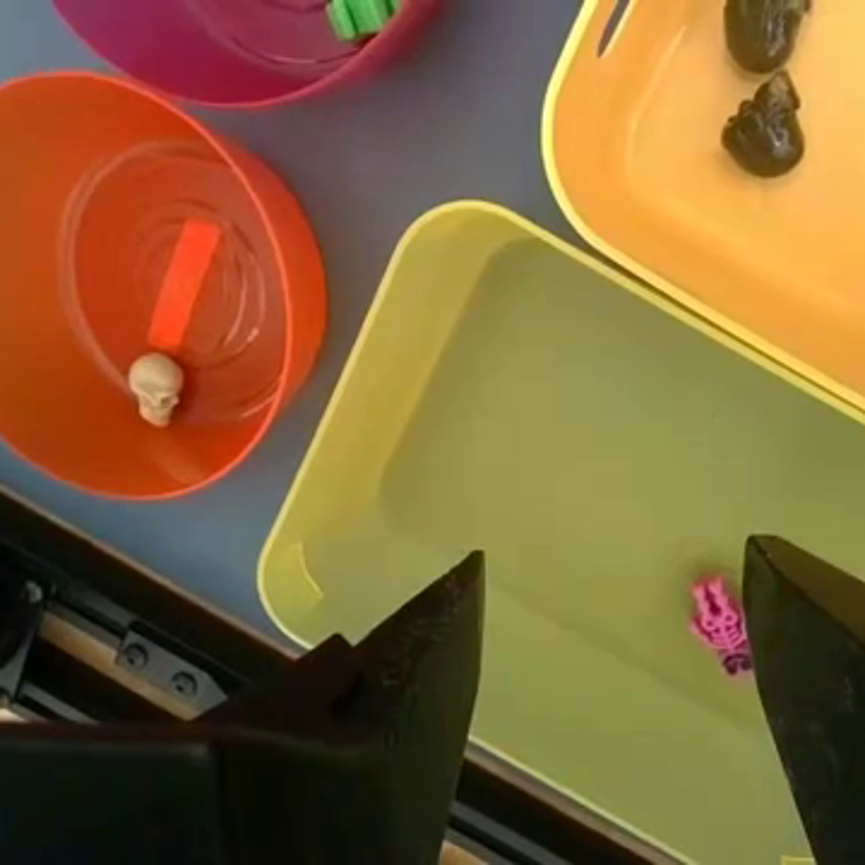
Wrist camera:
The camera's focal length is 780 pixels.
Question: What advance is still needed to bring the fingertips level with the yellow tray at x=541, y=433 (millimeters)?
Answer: 139

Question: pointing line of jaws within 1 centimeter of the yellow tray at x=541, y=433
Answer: no

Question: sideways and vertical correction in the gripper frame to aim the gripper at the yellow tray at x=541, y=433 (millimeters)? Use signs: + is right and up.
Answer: -5, -28

